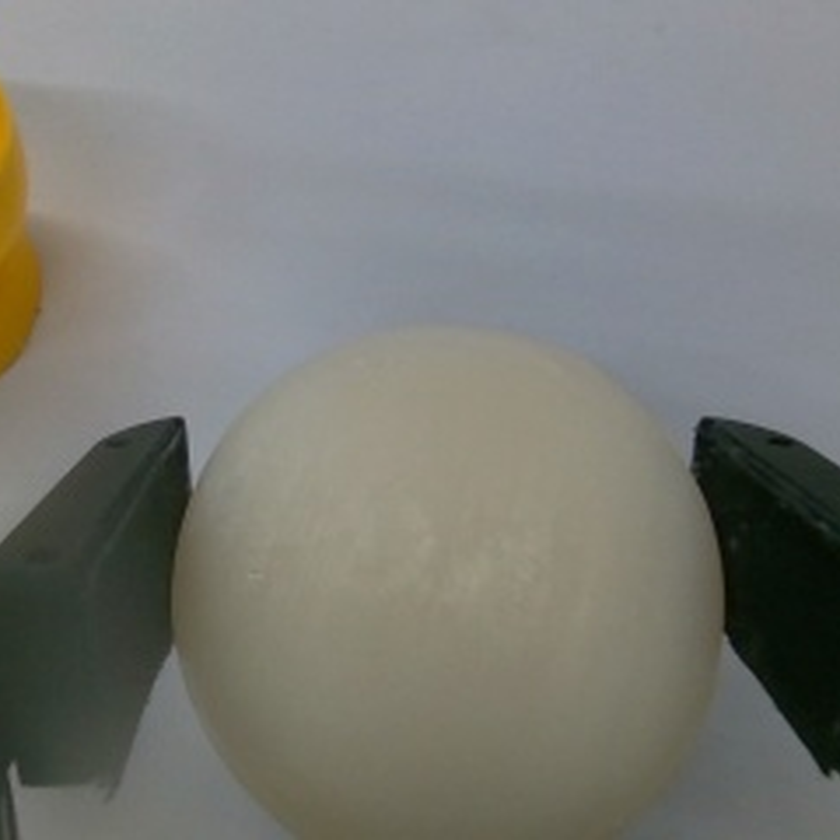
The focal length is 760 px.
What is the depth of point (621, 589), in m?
0.072
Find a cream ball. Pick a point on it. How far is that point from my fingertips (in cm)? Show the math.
Where the fingertips would meet: pixel (433, 463), depth: about 11.2 cm
Cream ball: pixel (449, 603), depth: about 7.1 cm
Ahead = object depth - fingertip depth = 7.1 - 11.2 = -4.1 cm
Right of the fingertips: about -0.2 cm
Down from the fingertips: about 1.1 cm
Straight-line distance = sqrt(ahead^2 + right^2 + down^2) = sqrt((-4.1)^2 + (-0.2)^2 + 1.1^2) = 4.2 cm
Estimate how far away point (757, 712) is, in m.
0.143
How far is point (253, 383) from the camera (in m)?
0.183
